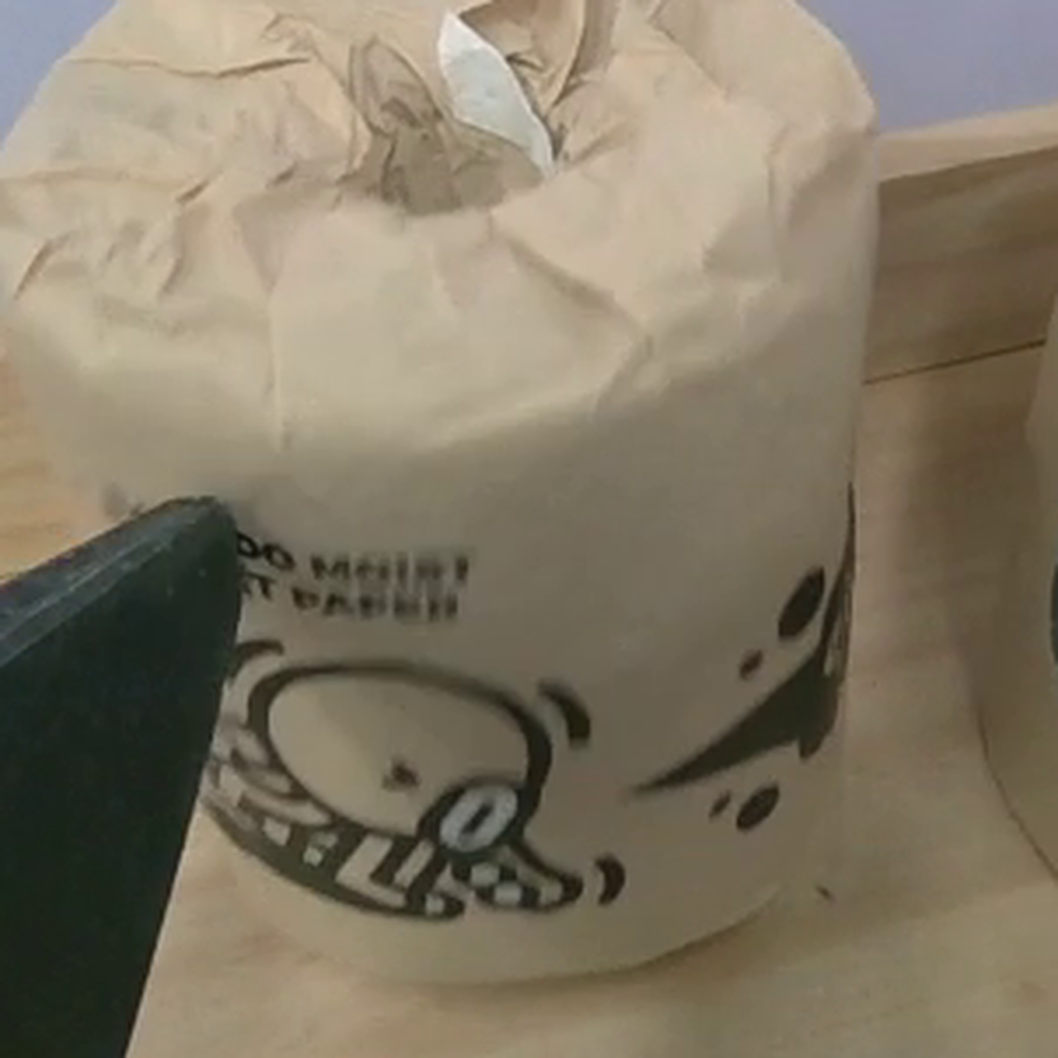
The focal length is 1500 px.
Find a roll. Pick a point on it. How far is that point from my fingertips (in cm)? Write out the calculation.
Where the fingertips would meet: pixel (637, 543), depth ≈ 14.9 cm
Roll: pixel (263, 158), depth ≈ 15.8 cm
Forward = object depth - fingertip depth = 15.8 - 14.9 = 0.9 cm
Right of the fingertips ≈ -4.0 cm
Down from the fingertips ≈ -3.9 cm
Total distance = √(forward² + right² + down²) = √(0.9² + (-4.0)² + (-3.9)²) = 5.7 cm
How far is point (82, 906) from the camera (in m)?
0.114
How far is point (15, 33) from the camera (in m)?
0.537
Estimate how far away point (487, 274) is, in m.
0.145
